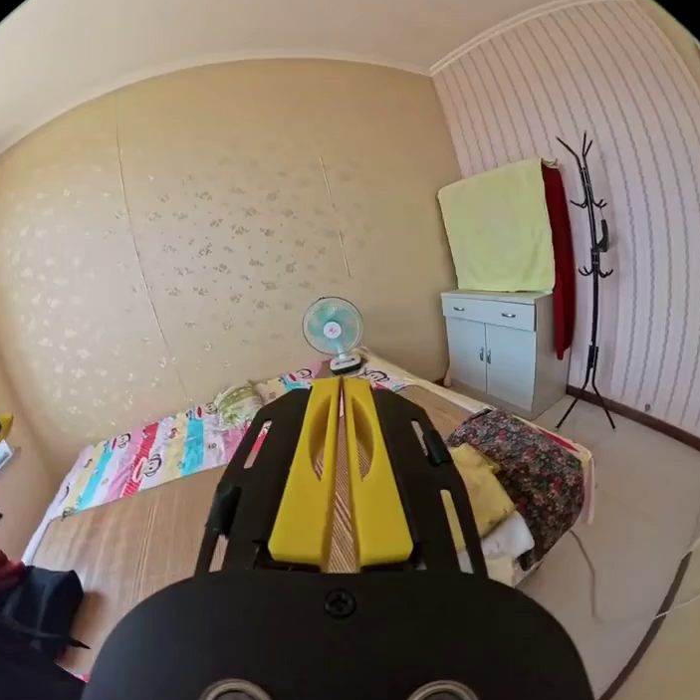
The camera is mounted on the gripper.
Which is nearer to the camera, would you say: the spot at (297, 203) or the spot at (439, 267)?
The spot at (297, 203).
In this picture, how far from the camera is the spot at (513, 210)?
164 cm.
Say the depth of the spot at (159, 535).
69 cm.
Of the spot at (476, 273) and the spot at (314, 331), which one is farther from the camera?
The spot at (476, 273).
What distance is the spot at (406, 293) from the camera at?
228 cm.
